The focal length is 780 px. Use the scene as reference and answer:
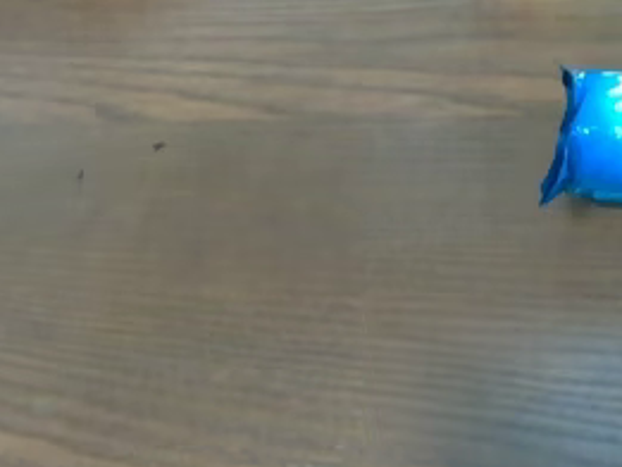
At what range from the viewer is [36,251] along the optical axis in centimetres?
33.2

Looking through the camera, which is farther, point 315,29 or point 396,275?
point 315,29

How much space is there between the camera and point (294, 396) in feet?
0.83

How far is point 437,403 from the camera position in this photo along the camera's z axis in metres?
0.24

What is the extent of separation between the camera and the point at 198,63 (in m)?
0.39

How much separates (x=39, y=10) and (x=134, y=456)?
318 millimetres

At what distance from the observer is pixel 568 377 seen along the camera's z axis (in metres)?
0.23

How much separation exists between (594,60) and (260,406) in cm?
19.6

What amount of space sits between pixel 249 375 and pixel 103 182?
0.13 metres

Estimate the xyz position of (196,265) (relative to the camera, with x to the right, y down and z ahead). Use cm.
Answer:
(-4.4, 1.3, 30.2)

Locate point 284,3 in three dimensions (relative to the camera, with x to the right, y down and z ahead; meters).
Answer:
(-0.013, -0.120, 0.409)

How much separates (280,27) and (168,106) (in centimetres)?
7.0

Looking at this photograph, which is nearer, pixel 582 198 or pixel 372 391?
pixel 372 391

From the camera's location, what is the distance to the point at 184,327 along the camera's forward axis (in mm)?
283

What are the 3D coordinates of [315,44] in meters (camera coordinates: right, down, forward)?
(0.003, -0.091, 0.377)

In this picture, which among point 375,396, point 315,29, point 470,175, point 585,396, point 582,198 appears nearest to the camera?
point 585,396

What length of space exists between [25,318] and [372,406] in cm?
14.9

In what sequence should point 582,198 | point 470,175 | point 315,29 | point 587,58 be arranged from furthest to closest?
point 315,29
point 587,58
point 470,175
point 582,198

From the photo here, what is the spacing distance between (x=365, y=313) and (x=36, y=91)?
0.795 feet

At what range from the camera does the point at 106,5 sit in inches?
17.97

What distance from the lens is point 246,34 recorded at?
39.8 cm

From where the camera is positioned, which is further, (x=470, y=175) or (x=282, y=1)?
(x=282, y=1)

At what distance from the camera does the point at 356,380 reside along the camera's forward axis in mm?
249
